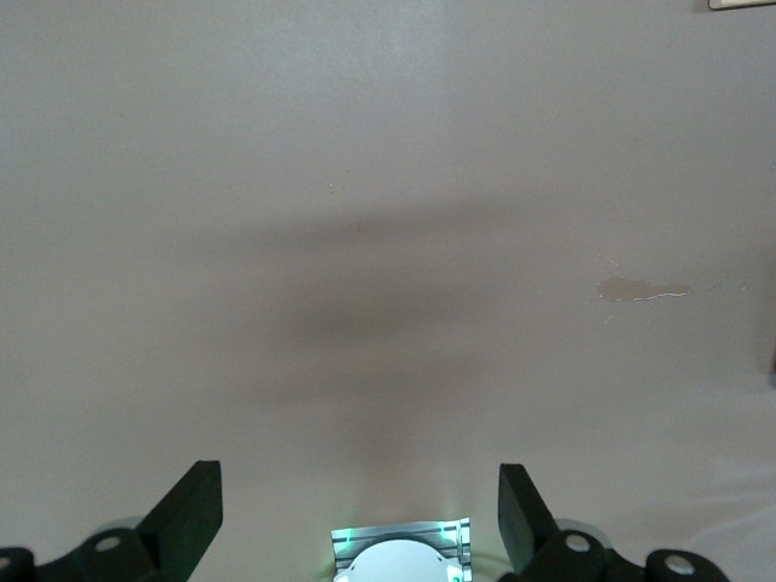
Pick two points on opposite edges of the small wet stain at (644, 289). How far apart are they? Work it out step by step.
True size ~ 11.1 cm
Edges: (598, 289), (690, 289)
Apparent size = 690 - 598 = 92 px
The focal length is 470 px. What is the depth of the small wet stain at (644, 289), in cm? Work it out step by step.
Distance = focal length * true size / apparent size = 470 * 11.1 / 92 = 56.7 cm
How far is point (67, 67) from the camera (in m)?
0.430
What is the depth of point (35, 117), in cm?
44.4
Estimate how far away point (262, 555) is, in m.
0.659
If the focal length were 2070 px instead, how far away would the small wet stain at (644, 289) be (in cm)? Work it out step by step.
Distance = focal length * true size / apparent size = 2070 * 11.1 / 92 = 249.8 cm
